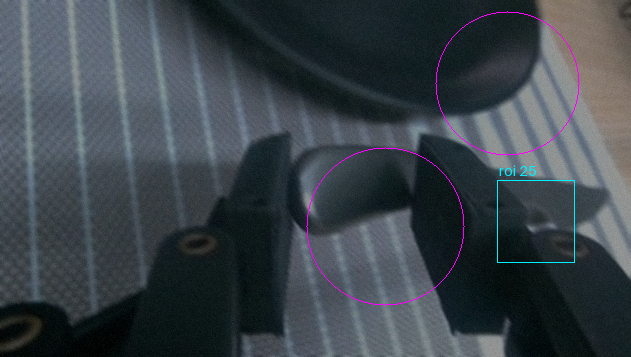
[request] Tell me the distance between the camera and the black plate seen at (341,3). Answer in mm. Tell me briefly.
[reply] Close to 193 mm.
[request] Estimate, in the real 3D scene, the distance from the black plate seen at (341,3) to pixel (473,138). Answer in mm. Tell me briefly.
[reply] Roughly 88 mm in a straight line.
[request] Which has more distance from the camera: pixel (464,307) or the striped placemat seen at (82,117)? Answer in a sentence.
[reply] That would be the striped placemat seen at (82,117).
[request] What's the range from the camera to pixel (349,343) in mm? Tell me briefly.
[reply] Close to 146 mm.
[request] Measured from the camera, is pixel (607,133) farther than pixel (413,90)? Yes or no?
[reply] Yes
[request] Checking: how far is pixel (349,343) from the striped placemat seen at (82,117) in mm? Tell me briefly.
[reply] Roughly 108 mm.
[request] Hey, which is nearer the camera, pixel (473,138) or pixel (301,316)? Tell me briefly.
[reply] Going with pixel (301,316).
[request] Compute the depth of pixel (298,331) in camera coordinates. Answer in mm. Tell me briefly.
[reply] 139 mm or so.
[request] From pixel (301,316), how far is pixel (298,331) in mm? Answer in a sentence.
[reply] I'd say 5 mm.
